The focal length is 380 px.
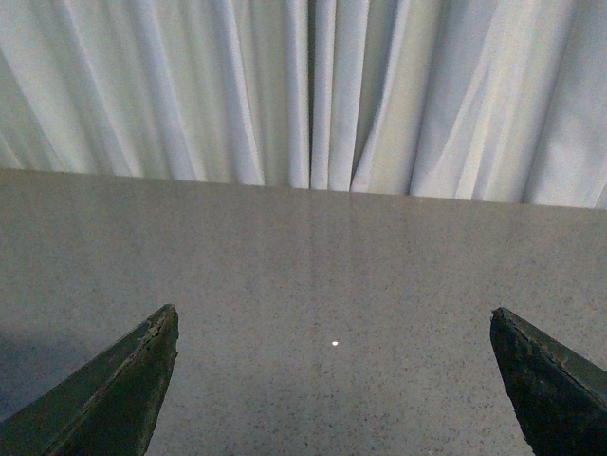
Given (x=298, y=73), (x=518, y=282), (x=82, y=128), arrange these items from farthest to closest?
(x=82, y=128) > (x=298, y=73) > (x=518, y=282)

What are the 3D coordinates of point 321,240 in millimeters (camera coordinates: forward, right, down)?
(537, 26, 12)

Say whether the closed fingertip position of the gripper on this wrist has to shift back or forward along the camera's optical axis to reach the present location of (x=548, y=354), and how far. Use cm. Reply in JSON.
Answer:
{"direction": "back", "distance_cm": 2.2}

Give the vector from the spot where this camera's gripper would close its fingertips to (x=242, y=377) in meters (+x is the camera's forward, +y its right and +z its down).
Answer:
(0.248, -0.065, 0.111)

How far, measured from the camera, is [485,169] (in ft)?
1.916

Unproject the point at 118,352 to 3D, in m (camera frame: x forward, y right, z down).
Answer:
(0.078, -0.039, 0.025)

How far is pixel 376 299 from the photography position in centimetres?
42.9

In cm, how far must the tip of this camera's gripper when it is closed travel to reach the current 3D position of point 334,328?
30.5

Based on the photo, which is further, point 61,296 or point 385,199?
point 385,199

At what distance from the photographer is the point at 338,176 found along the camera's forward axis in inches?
25.36

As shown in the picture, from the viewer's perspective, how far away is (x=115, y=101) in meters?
0.667

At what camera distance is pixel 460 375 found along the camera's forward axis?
0.339m

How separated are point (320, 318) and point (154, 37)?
0.496m

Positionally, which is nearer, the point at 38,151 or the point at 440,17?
the point at 440,17

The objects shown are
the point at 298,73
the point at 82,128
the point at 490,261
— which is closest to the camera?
the point at 490,261

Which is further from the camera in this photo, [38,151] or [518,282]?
[38,151]

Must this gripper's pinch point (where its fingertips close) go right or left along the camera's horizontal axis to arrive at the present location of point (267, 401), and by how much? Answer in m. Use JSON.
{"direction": "left", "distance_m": 0.039}

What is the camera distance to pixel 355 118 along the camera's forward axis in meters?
0.574

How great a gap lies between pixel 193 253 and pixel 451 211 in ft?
1.300

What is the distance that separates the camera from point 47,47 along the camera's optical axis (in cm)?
64.8

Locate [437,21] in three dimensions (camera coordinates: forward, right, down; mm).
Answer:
(490, 175, -276)

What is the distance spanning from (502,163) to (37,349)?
0.655 meters

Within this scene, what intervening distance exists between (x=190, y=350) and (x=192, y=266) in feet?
0.469

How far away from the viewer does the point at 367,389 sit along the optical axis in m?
0.332

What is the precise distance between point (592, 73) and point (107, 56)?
71.7 centimetres

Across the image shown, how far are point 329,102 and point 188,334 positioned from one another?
383 mm

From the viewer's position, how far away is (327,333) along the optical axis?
38.9 centimetres
